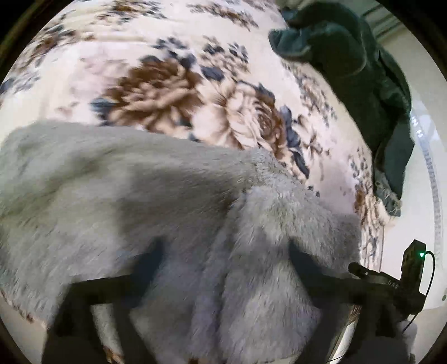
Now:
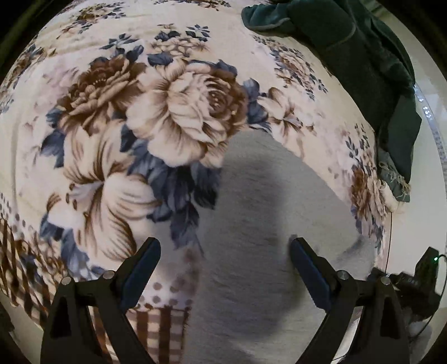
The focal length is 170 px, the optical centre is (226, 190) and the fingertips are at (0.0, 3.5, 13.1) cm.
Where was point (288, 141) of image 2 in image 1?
[314, 164]
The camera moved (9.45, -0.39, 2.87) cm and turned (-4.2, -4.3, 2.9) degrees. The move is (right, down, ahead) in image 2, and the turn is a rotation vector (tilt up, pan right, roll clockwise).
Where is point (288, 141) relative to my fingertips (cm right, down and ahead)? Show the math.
In image 1: (314, 164)
Lens distortion: too large to triangulate
Depth by eye: about 26.5 cm
Right of the camera: about 10.6 cm
Down from the camera: about -8.3 cm
Offset = (right, down, depth) - fingertips = (10.6, -8.3, 26.5) - (0.0, 3.5, 13.1) = (10.6, -11.8, 13.4) cm
Between the fingers? no
